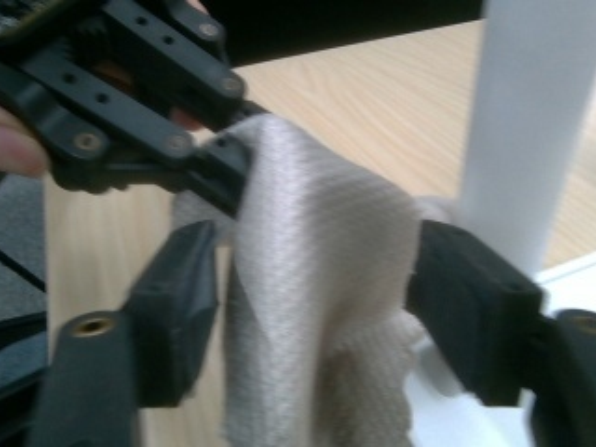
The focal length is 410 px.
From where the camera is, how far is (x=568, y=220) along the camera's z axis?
26.6 centimetres

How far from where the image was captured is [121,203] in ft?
0.90

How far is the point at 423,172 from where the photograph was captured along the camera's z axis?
0.30m

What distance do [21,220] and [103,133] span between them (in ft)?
4.19

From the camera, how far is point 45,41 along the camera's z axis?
0.11 m

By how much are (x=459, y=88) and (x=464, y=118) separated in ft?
0.18

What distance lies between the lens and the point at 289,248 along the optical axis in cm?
10.0

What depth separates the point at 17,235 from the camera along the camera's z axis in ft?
3.62

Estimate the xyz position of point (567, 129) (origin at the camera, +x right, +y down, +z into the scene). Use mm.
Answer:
(74, -26, 114)

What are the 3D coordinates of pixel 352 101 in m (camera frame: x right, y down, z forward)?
(0.050, -0.112, 0.373)

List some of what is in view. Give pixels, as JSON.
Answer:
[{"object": "hanging cloth", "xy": [306, 261]}]

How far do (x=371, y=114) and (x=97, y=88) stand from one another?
0.28 metres

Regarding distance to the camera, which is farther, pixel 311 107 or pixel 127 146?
pixel 311 107

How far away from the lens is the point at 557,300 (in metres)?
0.20

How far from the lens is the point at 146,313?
6.6cm

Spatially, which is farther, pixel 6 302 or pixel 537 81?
pixel 6 302

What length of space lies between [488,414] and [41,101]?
19.2 cm
